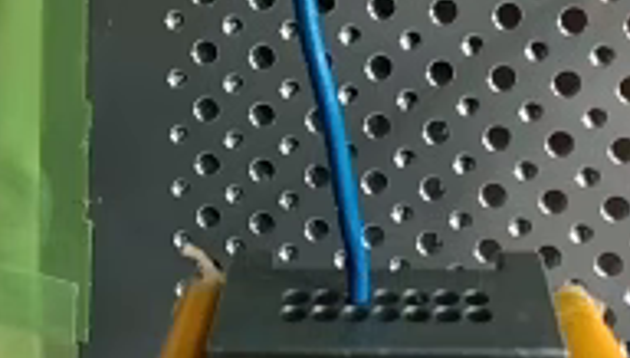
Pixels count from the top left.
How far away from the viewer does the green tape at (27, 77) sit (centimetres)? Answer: 35.6
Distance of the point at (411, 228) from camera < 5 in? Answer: No.
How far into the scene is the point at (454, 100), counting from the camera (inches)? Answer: 12.5
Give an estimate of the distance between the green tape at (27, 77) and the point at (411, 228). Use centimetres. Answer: 14.5
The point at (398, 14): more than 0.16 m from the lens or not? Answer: Yes.
